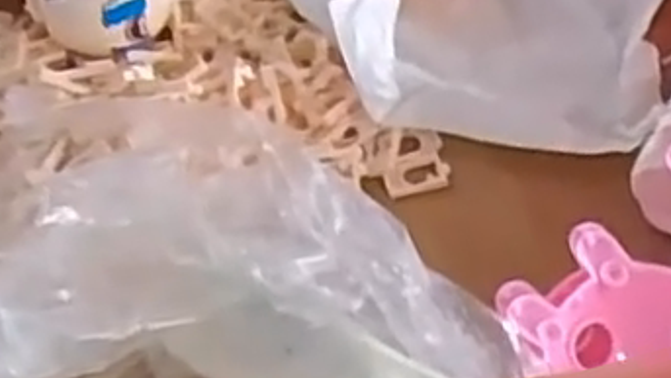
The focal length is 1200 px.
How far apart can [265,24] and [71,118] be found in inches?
3.15

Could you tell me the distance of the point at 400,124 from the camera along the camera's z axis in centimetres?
41.6

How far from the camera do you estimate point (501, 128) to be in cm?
41.6

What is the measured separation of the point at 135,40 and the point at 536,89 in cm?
14.4

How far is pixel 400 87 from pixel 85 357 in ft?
0.478

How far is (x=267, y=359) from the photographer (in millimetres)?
363

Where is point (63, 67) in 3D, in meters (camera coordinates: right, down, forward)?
(-0.098, -0.044, 0.435)

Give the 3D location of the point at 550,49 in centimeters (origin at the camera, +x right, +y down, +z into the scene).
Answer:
(7.8, -5.0, 43.8)

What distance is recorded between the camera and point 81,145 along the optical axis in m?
0.418

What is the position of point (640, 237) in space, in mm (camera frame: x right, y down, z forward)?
(98, 16, 389)

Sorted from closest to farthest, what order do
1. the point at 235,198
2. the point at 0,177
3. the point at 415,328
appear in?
the point at 415,328, the point at 235,198, the point at 0,177

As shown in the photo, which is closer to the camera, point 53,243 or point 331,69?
point 53,243

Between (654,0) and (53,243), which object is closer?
(53,243)

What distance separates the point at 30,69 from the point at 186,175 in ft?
0.320

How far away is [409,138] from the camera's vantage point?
0.419 meters

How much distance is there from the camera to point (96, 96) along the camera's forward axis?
0.429m

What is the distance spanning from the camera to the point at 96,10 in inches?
16.63

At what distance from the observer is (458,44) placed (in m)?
0.439

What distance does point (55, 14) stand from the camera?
427mm

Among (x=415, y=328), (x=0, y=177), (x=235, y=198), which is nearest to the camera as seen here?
(x=415, y=328)

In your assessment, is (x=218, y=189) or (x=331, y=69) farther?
(x=331, y=69)

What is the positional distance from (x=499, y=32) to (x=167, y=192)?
0.151m
